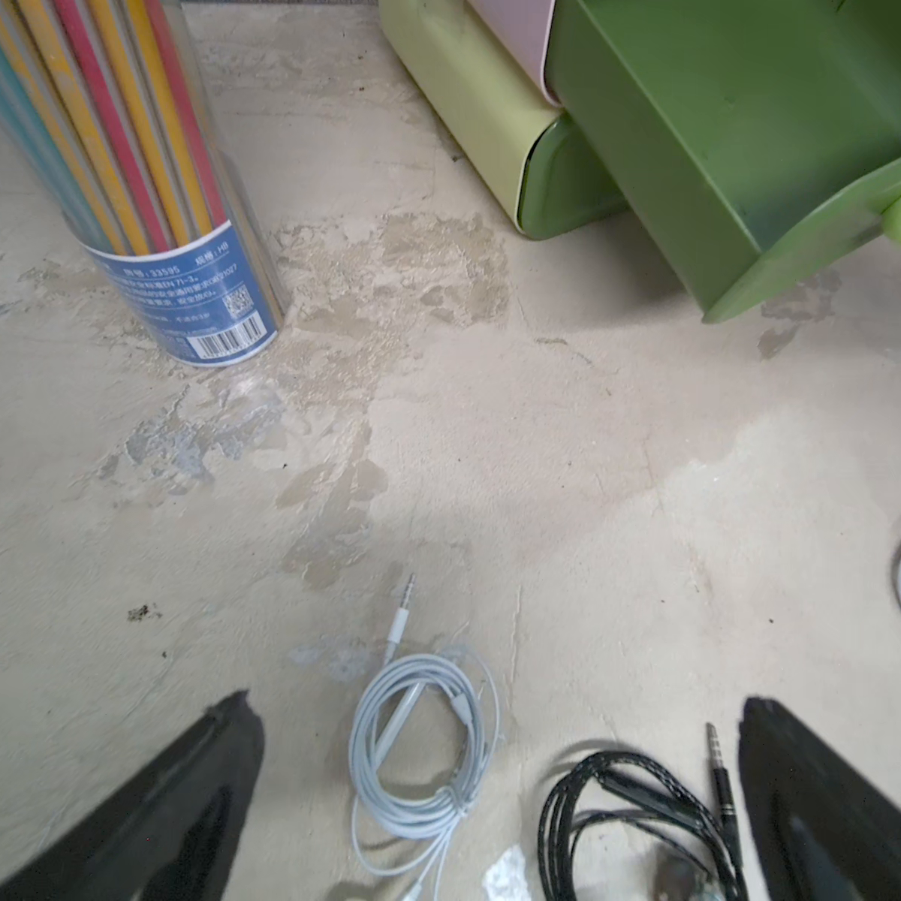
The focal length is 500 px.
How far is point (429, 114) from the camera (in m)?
0.348
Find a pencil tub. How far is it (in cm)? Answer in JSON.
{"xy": [79, 73], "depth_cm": 13.9}
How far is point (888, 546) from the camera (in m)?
0.246
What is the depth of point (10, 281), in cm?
25.8
